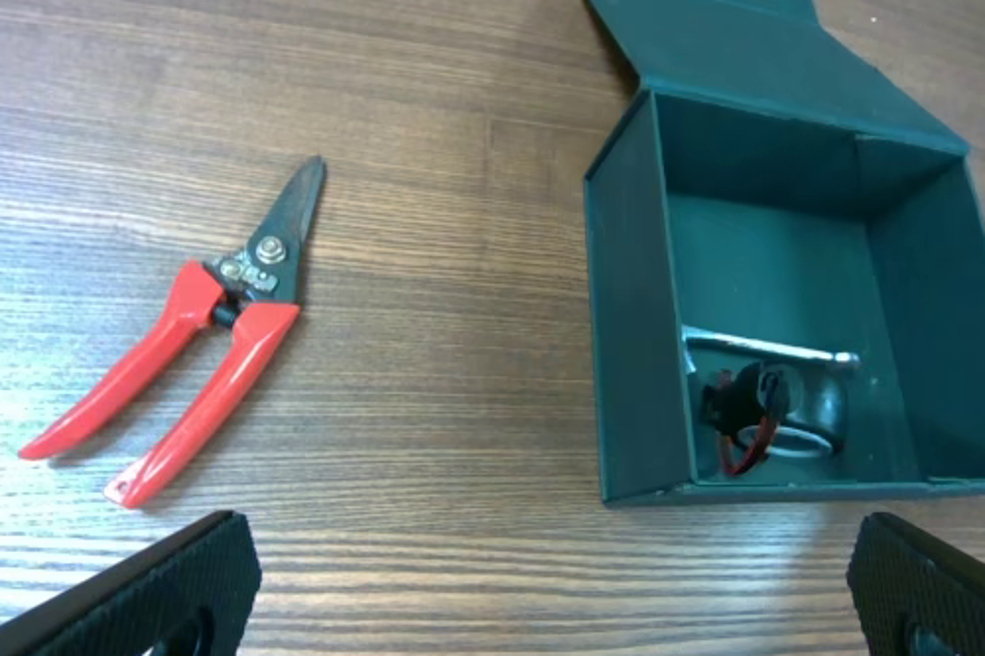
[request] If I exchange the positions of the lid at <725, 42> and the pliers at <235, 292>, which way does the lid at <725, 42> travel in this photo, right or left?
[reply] Left
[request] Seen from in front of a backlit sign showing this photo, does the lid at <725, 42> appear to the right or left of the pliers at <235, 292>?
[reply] Right
